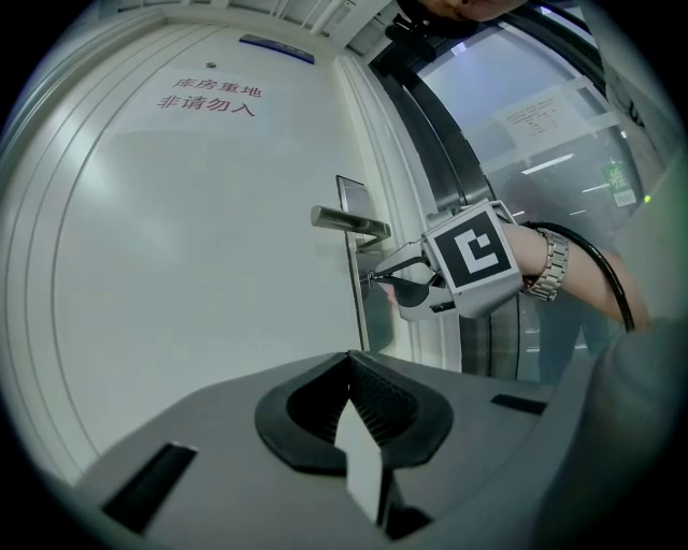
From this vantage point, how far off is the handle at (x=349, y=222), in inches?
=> 7.5 in
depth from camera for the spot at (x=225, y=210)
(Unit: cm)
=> 16.6 cm
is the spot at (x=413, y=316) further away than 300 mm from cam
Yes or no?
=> no
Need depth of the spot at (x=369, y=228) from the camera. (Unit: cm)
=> 21.1 cm
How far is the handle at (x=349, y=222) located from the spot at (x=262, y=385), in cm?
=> 17.6 cm
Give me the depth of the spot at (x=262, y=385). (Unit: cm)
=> 6.3 cm
